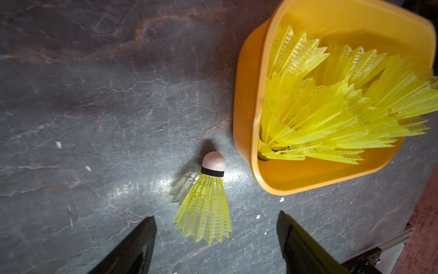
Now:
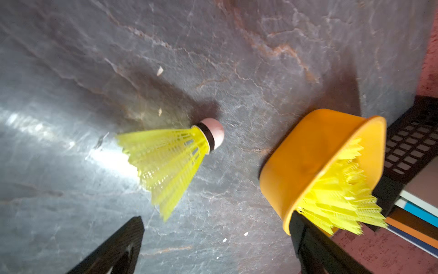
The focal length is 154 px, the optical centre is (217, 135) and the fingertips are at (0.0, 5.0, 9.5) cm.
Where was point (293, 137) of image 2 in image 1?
[238, 89]
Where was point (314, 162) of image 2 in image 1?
[250, 107]
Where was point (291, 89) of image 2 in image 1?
[195, 48]
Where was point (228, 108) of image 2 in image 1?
[141, 121]
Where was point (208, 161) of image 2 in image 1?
[168, 170]
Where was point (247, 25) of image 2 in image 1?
[86, 48]
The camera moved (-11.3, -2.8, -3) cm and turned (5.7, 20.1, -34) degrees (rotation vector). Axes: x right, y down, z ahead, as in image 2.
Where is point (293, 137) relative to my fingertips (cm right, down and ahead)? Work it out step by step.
Match in image 1: (238, 89)
Lens distortion: small
Without the rotation = (238, 89) rotated by (-5.7, -20.1, 34) degrees = (204, 108)
Shift in x = 204 - 293 = -89 px
Pixels from centre = 204 - 217 = -13 px
Depth = (focal length * move right - pixels from centre * move ahead) / shift = (154 * (-11.3) - (-13) * (-3)) / (-89) = (-1740.2 - 39) / (-89) = -1779.2 / (-89) = 20.0 cm
Right of the camera = (x - centre x) * depth / focal length = (293 - 217) * 20.0 / 154 = 9.9 cm
Down from the camera = (y - centre y) * depth / focal length = (137 - 135) * 20.0 / 154 = 0.3 cm
Offset = (right, down, depth) - fingertips = (9.9, 0.3, 20.0) - (0.0, 5.0, 9.5) = (9.9, -4.7, 10.5) cm
Between the fingers? no
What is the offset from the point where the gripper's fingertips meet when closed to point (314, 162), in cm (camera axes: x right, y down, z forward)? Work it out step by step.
Match in image 1: (250, 107)
Lens distortion: small
Without the rotation = (250, 107) rotated by (-5.7, -20.1, 34) degrees = (204, 129)
Shift in x = 204 - 314 = -110 px
Pixels from centre = 204 - 217 = -13 px
Depth = (focal length * move right - pixels from centre * move ahead) / shift = (154 * (-11.3) - (-13) * (-3)) / (-110) = (-1740.2 - 39) / (-110) = -1779.2 / (-110) = 16.2 cm
Right of the camera: about 10.2 cm
Down from the camera: about 2.6 cm
Offset = (right, down, depth) - fingertips = (10.2, 2.6, 16.2) - (0.0, 5.0, 9.5) = (10.2, -2.4, 6.7) cm
Between the fingers? no
